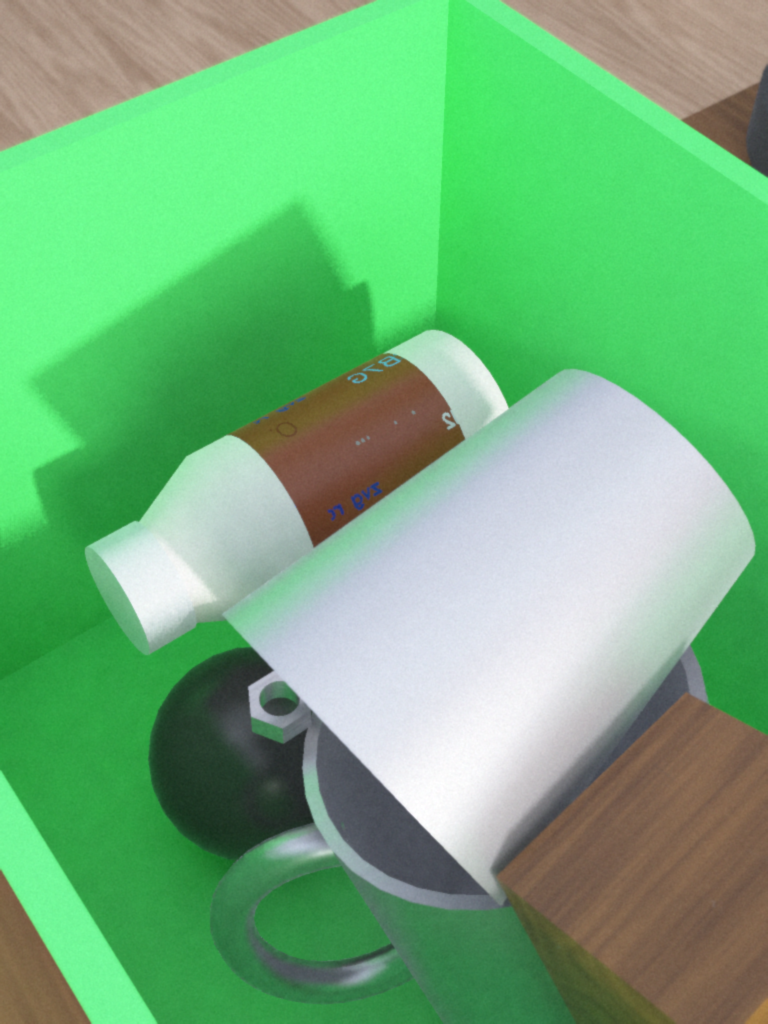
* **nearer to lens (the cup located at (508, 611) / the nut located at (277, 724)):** The cup.
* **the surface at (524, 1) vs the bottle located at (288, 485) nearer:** The bottle located at (288, 485).
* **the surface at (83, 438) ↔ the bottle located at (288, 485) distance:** 7.1 cm.
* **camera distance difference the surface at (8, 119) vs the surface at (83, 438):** 161.2 cm.
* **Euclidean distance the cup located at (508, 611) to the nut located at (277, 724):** 7.8 cm.
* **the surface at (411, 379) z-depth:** 32.2 cm.
